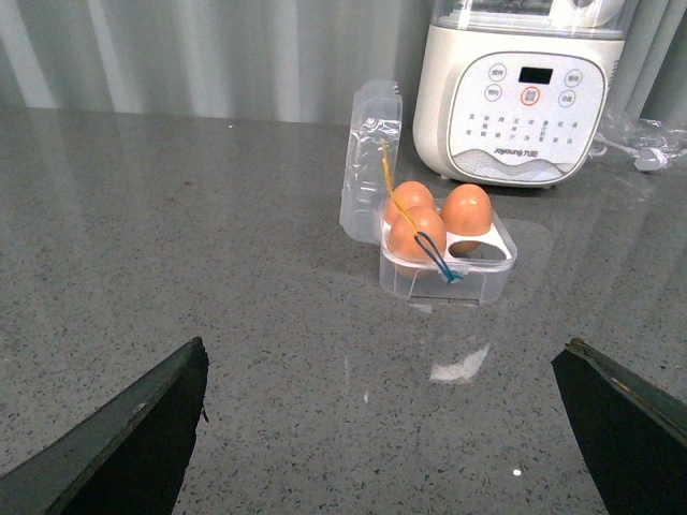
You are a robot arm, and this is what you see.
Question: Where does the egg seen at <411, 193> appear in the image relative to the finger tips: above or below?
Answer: above

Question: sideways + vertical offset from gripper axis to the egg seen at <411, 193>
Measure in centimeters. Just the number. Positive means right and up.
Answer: [4.5, -5.0]

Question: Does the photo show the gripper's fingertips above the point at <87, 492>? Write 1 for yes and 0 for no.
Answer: 1

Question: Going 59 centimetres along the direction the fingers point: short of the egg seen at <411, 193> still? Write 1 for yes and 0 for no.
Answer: 0

